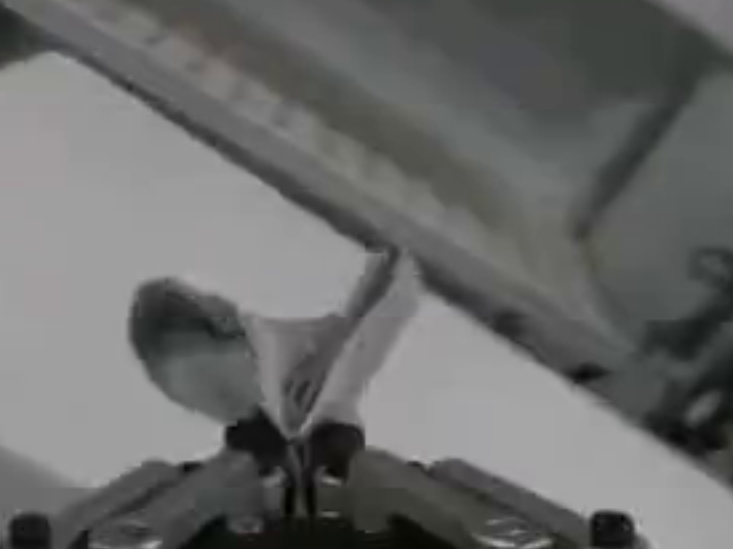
Q: Where along the depth axis is the point at (225, 190), counting from the camera? Reply in plain English.
A: Depth: 60.0 centimetres.
Q: Where along the depth axis is the point at (259, 121), counting from the camera? Reply in plain English.
A: Depth: 97.0 centimetres.
Q: Where along the depth axis is the point at (646, 377), counting from the camera? Reply in plain English.
A: Depth: 104.6 centimetres.
Q: Where along the depth axis is the point at (91, 393), counting from the camera? Reply in plain English.
A: Depth: 35.1 centimetres.
Q: Where along the depth axis is the point at (323, 25), counting from the camera? Reply in plain English.
A: Depth: 129.0 centimetres.
Q: Where along the depth axis is the point at (358, 115), counting from the camera? Reply in plain English.
A: Depth: 122.6 centimetres.
Q: What depth would a depth sensor at the camera report for the point at (355, 185)? Reply in plain English.
A: 99.4 centimetres, roughly.
Q: Please compute the straight-line distance between the point at (358, 115) and the point at (225, 190). Reply in plain English.
A: That's roughly 65.2 centimetres.
